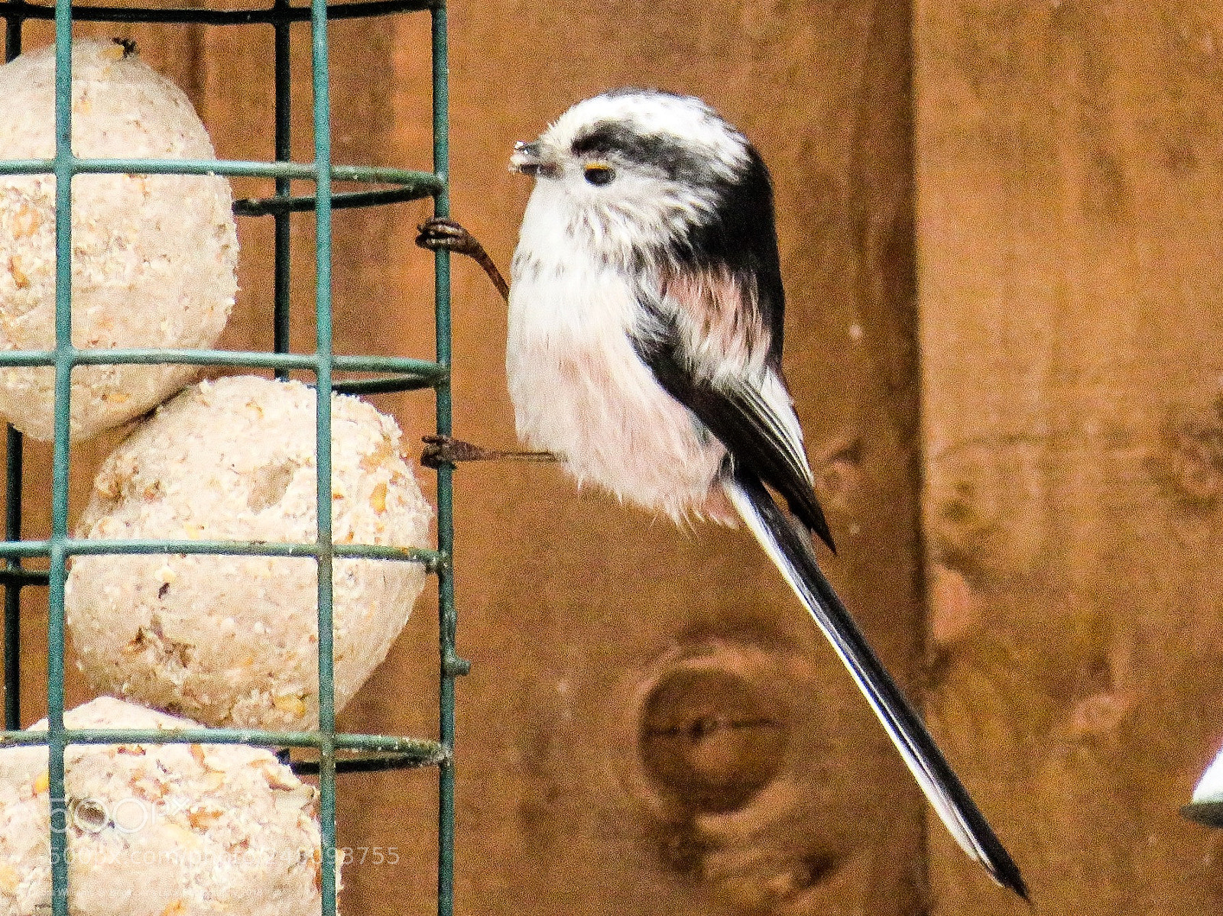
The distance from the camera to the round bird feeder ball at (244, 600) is 45.3 centimetres.
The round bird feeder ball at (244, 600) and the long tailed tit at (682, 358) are 14.0 centimetres apart.
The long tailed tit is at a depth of 57.1 centimetres.
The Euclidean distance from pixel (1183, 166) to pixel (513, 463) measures 12.4 centimetres.
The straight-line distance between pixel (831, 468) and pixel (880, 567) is 1.9 centimetres.
